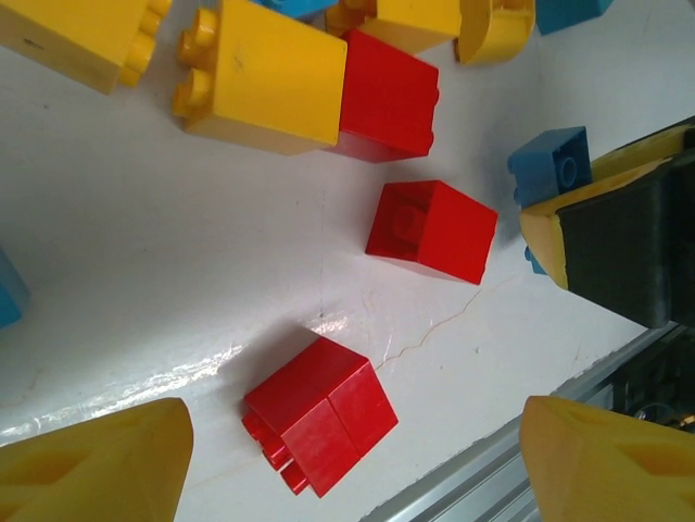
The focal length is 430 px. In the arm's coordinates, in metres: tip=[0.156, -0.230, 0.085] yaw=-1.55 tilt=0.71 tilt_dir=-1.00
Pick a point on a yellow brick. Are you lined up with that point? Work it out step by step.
Yellow brick: pixel (262, 87)
Going straight down, the gripper lands at: (236, 344)
Offset right in the picture ≈ -0.001 m
Offset up in the picture ≈ 0.080 m
Picture right, in the arm's axes = (cos(yaw), sin(yaw)) = (cos(-1.55), sin(-1.55)) = (0.021, -1.000)
Picture up, in the arm's axes = (-sin(yaw), cos(yaw)) = (1.000, 0.021)
Move = offset right * picture right + offset up * picture up = -0.001 * (0.021, -1.000) + 0.080 * (1.000, 0.021) = (0.080, 0.003) m
Goal = tip + move = (0.156, -0.230) + (0.080, 0.003) = (0.236, -0.227) m
Distance to move = sqrt(0.080^2 + 0.003^2) = 0.080 m
Lined up (within 0.02 m)? 0.080 >= 0.02, so no
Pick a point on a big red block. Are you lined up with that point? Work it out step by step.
Big red block: pixel (428, 225)
Going straight down, the gripper lands at: (236, 344)
Offset right in the picture ≈ 0.062 m
Offset up in the picture ≈ 0.041 m
Picture right, in the arm's axes = (cos(yaw), sin(yaw)) = (cos(-1.55), sin(-1.55)) = (0.021, -1.000)
Picture up, in the arm's axes = (-sin(yaw), cos(yaw)) = (1.000, 0.021)
Move = offset right * picture right + offset up * picture up = 0.062 * (0.021, -1.000) + 0.041 * (1.000, 0.021) = (0.042, -0.061) m
Goal = tip + move = (0.156, -0.230) + (0.042, -0.061) = (0.198, -0.291) m
Distance to move = sqrt(0.042^2 + (-0.061)^2) = 0.074 m
Lined up (within 0.02 m)? 0.074 >= 0.02, so no
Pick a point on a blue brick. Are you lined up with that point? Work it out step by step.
Blue brick: pixel (556, 15)
Going straight down, the gripper lands at: (236, 344)
Offset right in the picture ≈ 0.173 m
Offset up in the picture ≈ 0.147 m
Picture right, in the arm's axes = (cos(yaw), sin(yaw)) = (cos(-1.55), sin(-1.55)) = (0.021, -1.000)
Picture up, in the arm's axes = (-sin(yaw), cos(yaw)) = (1.000, 0.021)
Move = offset right * picture right + offset up * picture up = 0.173 * (0.021, -1.000) + 0.147 * (1.000, 0.021) = (0.151, -0.170) m
Goal = tip + move = (0.156, -0.230) + (0.151, -0.170) = (0.307, -0.400) m
Distance to move = sqrt(0.151^2 + (-0.170)^2) = 0.227 m
Lined up (within 0.02 m)? 0.227 >= 0.02, so no
